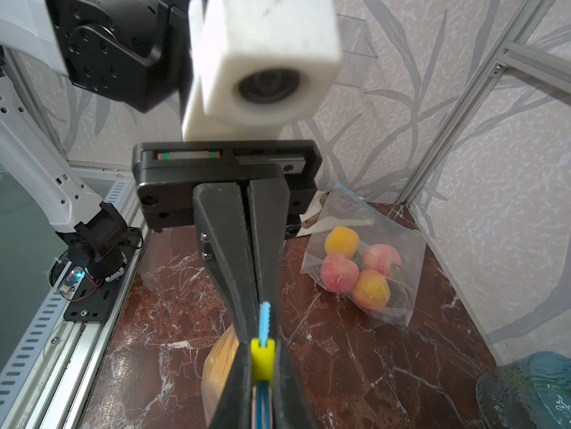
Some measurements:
Width-wise, the peach @ <339, 270> comes in at 68 millimetres.
The camera is separated from the peach @ <339, 270> by 475 millimetres.
